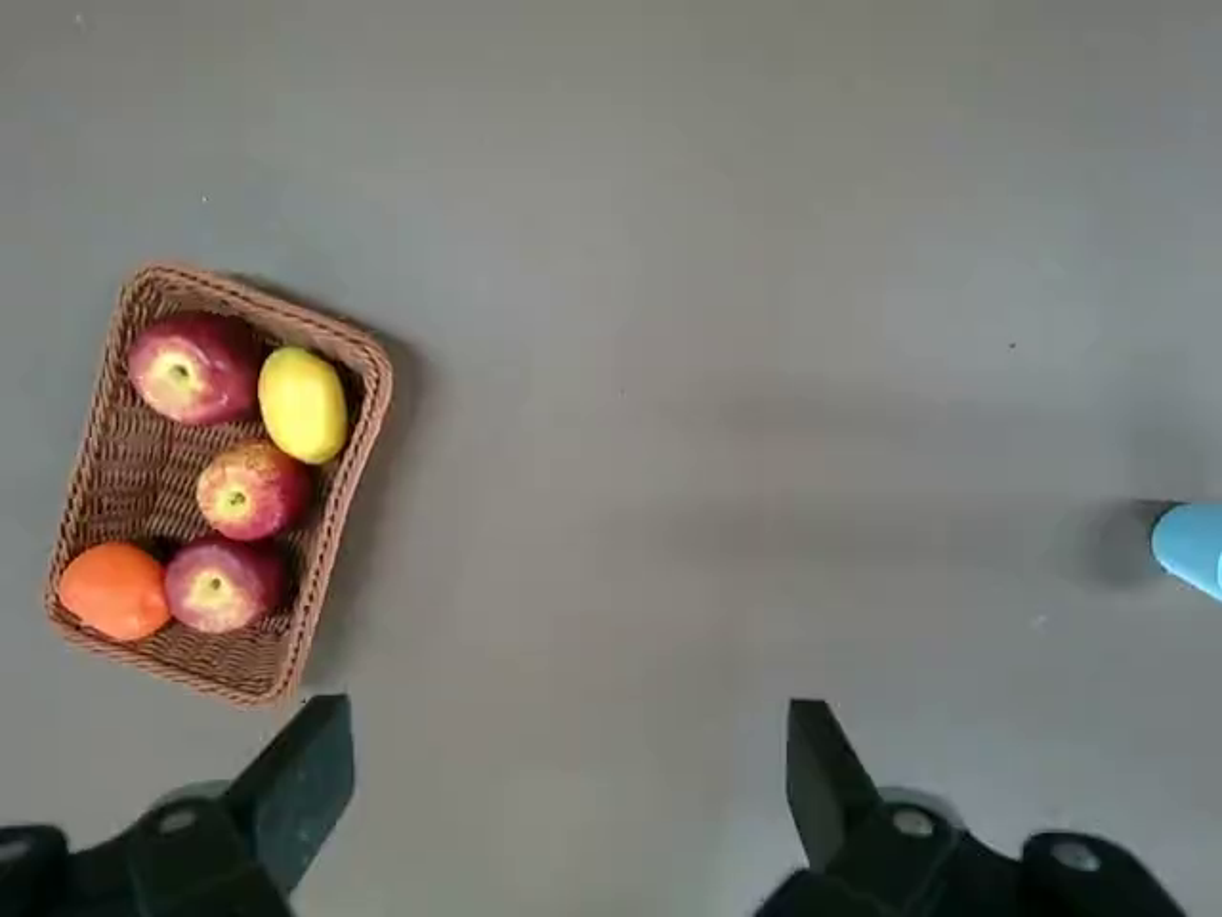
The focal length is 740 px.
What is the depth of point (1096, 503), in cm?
58.7
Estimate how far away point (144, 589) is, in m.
0.529
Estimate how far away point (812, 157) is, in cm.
54.6
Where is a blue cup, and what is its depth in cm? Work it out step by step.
Location: (1194, 551)
Edge pixels: (1186, 505), (1186, 583)
Size in the image = 583 - 505 = 78 px
Physical size ~ 6.1 cm
Distance = focal length * physical size / size in the image = 740 * 6.1 / 78 = 57.9 cm
